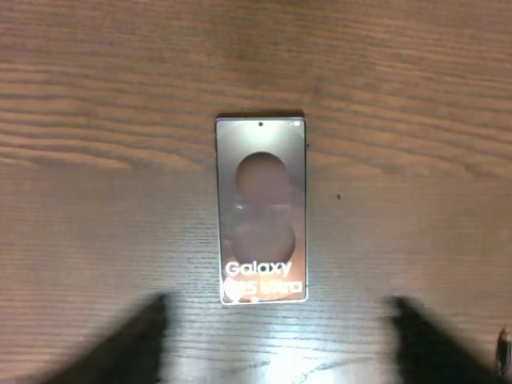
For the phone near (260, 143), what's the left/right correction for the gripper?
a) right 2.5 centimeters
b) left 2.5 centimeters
b
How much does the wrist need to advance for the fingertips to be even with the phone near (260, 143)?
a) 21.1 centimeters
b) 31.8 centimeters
a
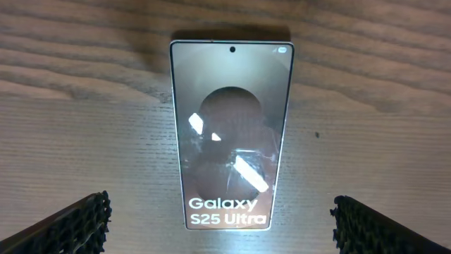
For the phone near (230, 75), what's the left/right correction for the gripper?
Right 0.3 centimeters
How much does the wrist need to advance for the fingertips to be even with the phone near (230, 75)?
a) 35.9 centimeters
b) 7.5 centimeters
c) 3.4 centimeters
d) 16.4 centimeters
b
